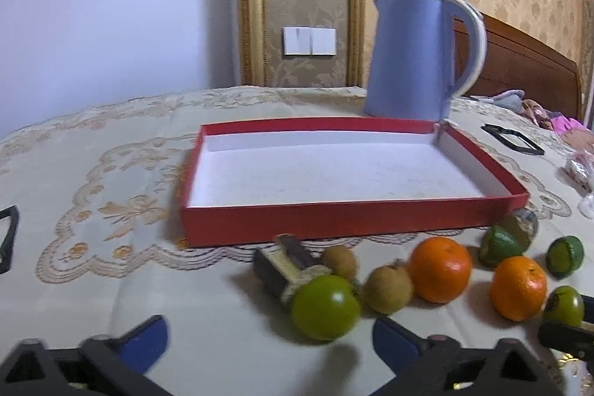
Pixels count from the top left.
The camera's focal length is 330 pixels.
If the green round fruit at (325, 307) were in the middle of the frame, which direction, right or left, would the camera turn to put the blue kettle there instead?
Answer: right
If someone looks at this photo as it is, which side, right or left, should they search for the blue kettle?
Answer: right
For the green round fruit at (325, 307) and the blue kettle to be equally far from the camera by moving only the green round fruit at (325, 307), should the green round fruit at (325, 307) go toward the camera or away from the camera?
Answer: away from the camera
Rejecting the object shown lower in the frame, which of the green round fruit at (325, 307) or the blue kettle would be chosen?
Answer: the blue kettle
